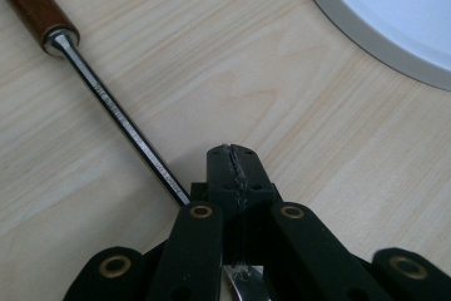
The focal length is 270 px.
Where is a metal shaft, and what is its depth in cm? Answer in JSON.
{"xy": [60, 42], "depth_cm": 11.6}
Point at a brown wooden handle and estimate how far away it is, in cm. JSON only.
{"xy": [40, 13], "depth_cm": 11.7}
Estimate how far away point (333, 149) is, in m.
0.127
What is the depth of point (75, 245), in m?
0.105
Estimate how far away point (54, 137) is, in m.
0.115
